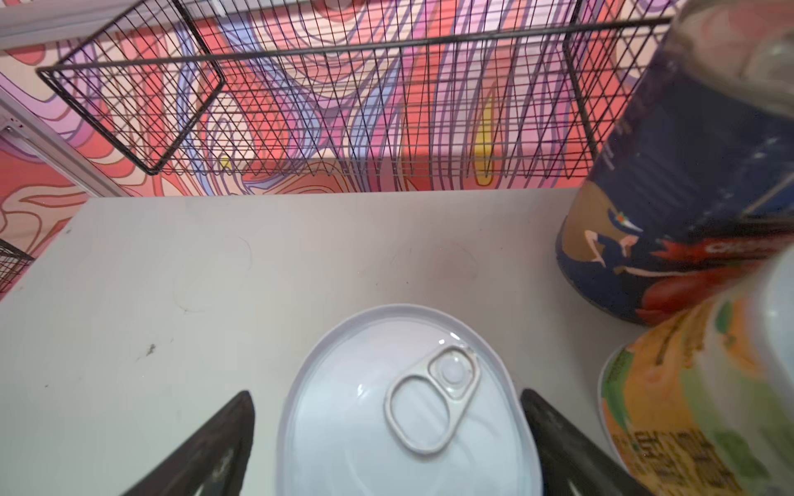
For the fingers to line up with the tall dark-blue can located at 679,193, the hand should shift 3.8 inches right.
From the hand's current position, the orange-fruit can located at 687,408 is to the right.
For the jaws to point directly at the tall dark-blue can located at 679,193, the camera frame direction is up.
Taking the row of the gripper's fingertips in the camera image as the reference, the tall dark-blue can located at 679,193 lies above it.
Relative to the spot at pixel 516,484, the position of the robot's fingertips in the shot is higher.
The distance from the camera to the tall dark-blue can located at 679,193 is 3.5 inches.
